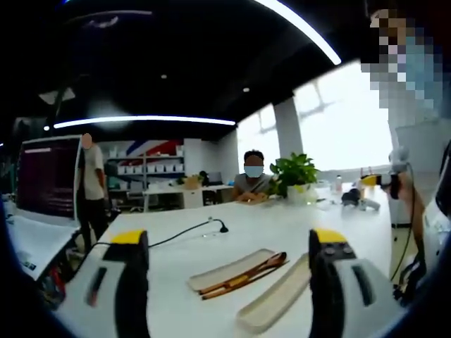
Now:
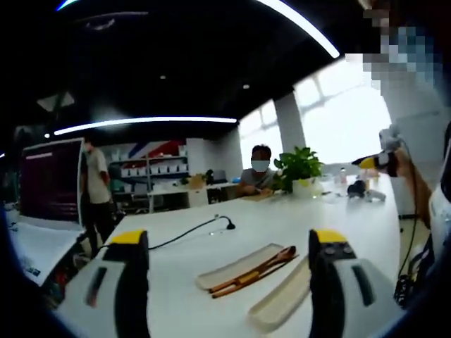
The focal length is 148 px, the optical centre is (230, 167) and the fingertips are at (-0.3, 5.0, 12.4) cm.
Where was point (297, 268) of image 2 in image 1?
[287, 273]
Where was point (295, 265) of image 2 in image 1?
[286, 270]
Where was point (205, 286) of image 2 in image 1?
[196, 288]
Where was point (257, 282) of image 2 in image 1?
[246, 285]
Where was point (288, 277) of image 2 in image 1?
[278, 281]
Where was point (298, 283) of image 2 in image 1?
[288, 287]
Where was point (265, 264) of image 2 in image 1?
[255, 268]
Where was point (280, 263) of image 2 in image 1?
[271, 268]
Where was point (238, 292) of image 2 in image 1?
[227, 294]
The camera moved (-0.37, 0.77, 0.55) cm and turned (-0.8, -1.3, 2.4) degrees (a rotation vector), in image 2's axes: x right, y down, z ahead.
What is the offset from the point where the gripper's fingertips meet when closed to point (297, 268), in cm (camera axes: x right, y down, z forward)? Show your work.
Same point in image 1: (287, 273)
Lens distortion: too large to triangulate
Estimated depth ≈ 23.6 cm
Right of the camera ≈ 14.3 cm
Down from the camera ≈ 21.6 cm
From the fingertips = (right, down, depth) − fingertips = (14.3, 21.6, 23.6) − (-0.3, 5.0, 12.4) = (14.6, 16.6, 11.2) cm
Would the fingertips close on that exact spot? no
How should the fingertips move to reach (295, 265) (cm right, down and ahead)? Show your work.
Same point in image 1: (286, 270)
Lens distortion: too large to triangulate
Estimated depth ≈ 25.7 cm
Right of the camera ≈ 14.9 cm
Down from the camera ≈ 22.4 cm
From the fingertips = (right, down, depth) − fingertips = (14.9, 22.4, 25.7) − (-0.3, 5.0, 12.4) = (15.2, 17.4, 13.3) cm
Would the fingertips close on that exact spot? no
